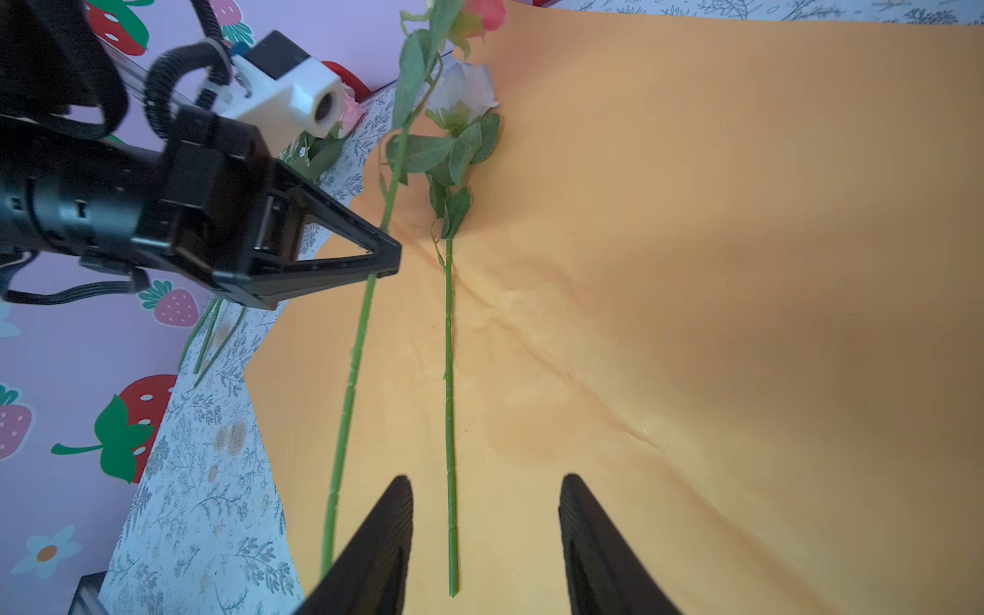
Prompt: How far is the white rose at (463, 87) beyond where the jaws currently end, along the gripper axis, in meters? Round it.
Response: 0.32

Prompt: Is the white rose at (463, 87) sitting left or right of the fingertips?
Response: left

